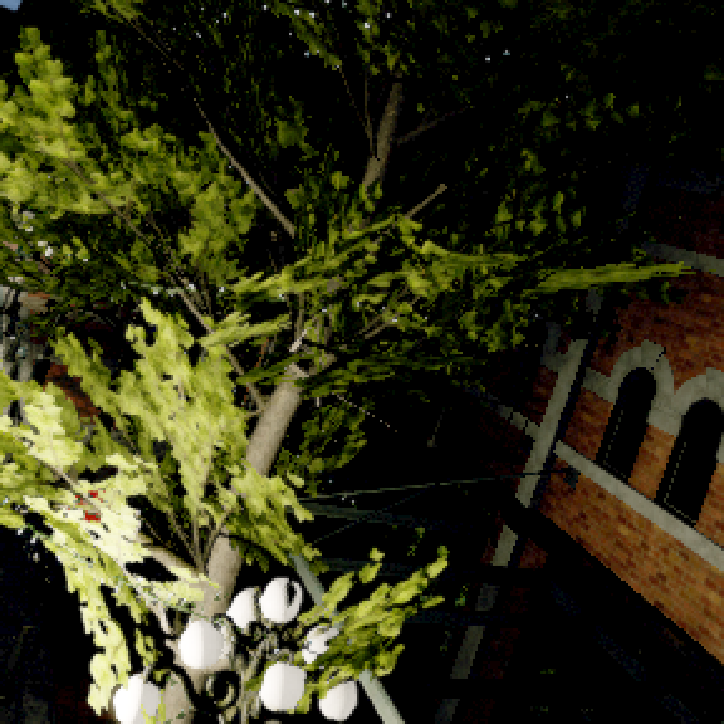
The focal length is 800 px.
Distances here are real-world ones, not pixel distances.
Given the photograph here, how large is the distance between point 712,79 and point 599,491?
5068 millimetres

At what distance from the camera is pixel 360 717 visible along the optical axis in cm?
1047

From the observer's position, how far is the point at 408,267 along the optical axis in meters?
4.89

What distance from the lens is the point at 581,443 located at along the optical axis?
906cm

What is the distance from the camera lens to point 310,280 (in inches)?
152

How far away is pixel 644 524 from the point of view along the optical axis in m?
8.03

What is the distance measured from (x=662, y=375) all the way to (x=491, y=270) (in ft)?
13.9

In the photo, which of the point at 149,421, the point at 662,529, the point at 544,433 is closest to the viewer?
the point at 149,421

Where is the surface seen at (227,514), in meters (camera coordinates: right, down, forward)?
(-0.86, 0.99, 6.12)

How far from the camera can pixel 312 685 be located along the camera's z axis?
17.7ft

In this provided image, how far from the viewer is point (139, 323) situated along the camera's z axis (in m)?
14.2

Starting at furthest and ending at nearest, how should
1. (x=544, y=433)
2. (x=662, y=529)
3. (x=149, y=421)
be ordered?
(x=544, y=433) > (x=662, y=529) > (x=149, y=421)

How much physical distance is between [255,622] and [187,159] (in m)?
3.44

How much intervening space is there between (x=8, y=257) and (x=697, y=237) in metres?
9.04

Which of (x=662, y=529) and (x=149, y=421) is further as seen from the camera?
(x=662, y=529)

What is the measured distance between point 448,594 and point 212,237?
6552 millimetres

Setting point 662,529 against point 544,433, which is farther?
point 544,433

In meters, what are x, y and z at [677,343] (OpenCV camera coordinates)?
(3.30, -0.19, 8.03)

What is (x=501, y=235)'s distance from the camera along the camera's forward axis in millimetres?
4313

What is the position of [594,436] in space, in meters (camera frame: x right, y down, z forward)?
(2.62, 0.80, 8.90)

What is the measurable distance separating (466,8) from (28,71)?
9.41ft

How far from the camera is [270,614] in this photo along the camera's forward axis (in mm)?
5297
